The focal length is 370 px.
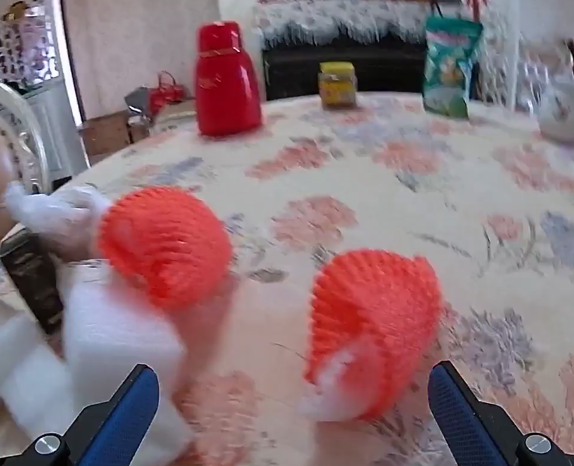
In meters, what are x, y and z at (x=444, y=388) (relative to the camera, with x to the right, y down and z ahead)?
(0.047, 0.045, 0.094)

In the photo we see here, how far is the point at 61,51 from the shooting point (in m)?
3.001

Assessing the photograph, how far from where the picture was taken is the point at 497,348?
21.4 centimetres

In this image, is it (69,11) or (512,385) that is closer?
(512,385)

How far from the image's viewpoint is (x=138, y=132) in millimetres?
3693

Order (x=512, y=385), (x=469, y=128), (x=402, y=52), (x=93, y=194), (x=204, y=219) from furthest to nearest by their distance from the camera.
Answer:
(x=402, y=52) → (x=469, y=128) → (x=93, y=194) → (x=204, y=219) → (x=512, y=385)

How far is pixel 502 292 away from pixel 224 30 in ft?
2.147

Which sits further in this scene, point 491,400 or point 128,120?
point 128,120

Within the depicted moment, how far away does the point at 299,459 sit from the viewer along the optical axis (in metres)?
0.166

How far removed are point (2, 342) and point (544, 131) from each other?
928 mm

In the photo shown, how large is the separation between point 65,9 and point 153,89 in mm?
1579

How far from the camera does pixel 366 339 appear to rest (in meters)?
0.158

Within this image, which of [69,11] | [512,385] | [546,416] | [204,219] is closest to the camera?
[546,416]

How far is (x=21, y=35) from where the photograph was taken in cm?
237.5

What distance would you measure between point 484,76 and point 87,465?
2.905m

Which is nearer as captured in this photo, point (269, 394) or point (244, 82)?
point (269, 394)

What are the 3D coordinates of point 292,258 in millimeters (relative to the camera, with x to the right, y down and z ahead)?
(5, 23, 331)

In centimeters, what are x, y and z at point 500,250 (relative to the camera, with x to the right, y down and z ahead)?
(20.7, 1.2, 31.4)

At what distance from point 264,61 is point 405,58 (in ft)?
3.128

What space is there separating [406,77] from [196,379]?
99.73 inches

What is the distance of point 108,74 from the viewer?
3.563 m

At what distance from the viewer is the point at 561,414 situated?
0.158m

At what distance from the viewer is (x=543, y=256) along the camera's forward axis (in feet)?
0.978
